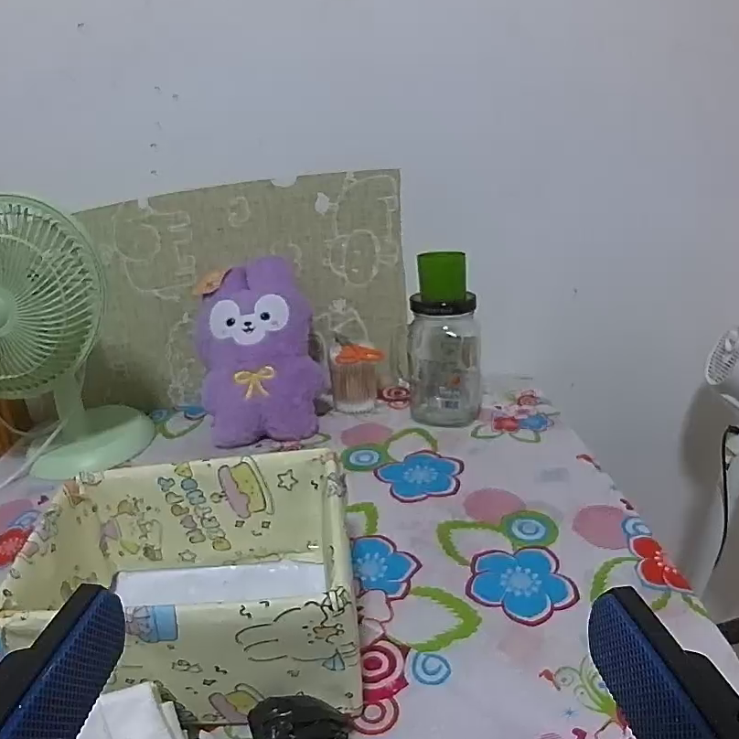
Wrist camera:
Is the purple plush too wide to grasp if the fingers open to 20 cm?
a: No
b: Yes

a

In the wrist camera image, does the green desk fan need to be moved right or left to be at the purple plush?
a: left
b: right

b

